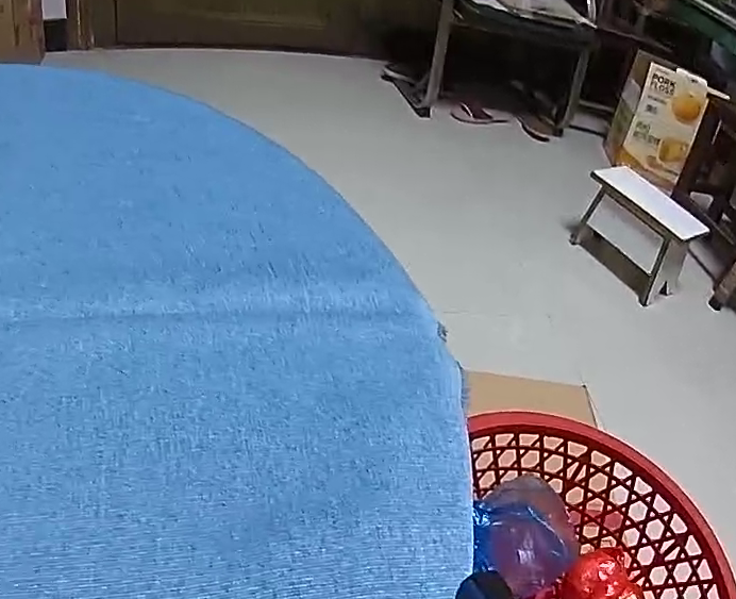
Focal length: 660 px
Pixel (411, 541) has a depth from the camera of 24 centimetres.
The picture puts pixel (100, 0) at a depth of 220 centimetres.
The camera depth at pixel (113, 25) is 229 centimetres.
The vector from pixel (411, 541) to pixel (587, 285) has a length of 146 centimetres.
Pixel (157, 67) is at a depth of 222 centimetres.
